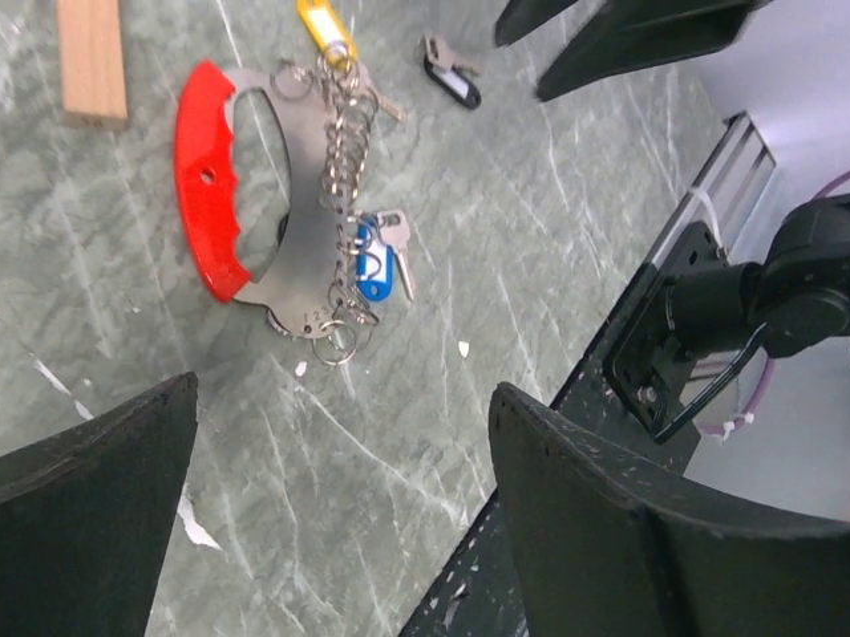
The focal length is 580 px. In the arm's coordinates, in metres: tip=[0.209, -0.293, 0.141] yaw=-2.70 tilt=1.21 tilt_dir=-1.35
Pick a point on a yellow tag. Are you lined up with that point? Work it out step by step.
Yellow tag: pixel (322, 32)
Spot straight below the gripper: (202, 423)
Offset right in the picture ~ 0.044 m
Offset up in the picture ~ 0.220 m
Picture right, in the arm's axes = (cos(yaw), sin(yaw)) = (cos(-2.70), sin(-2.70)) = (-0.904, -0.427)
Picture up, in the arm's axes = (-sin(yaw), cos(yaw)) = (0.427, -0.904)
Move = offset right * picture right + offset up * picture up = 0.044 * (-0.904, -0.427) + 0.220 * (0.427, -0.904) = (0.054, -0.218) m
New position = tip + move = (0.209, -0.293) + (0.054, -0.218) = (0.263, -0.511) m
Length of the move = sqrt(0.054**2 + (-0.218)**2) = 0.225 m
Lined up (within 0.02 m)? 0.225 >= 0.02, so no
